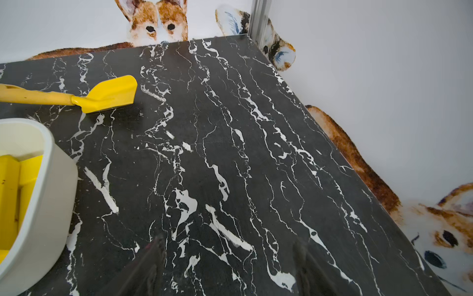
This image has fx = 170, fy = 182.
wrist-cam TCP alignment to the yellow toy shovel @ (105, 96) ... 20 cm to the left, 4 cm up.
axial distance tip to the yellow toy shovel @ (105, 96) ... 21 cm.
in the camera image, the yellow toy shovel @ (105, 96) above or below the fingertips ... Above.
